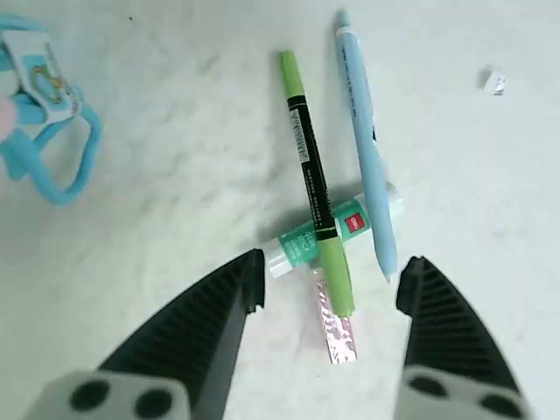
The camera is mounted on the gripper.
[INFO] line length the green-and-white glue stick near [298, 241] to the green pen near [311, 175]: 3.7 cm
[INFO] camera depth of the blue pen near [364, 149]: 22.1 cm
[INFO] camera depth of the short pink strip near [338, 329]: 24.0 cm
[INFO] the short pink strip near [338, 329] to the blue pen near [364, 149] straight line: 10.9 cm
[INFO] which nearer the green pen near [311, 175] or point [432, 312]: point [432, 312]
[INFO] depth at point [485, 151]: 24.6 cm
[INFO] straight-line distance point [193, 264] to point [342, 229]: 8.8 cm
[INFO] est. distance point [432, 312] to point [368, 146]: 13.5 cm
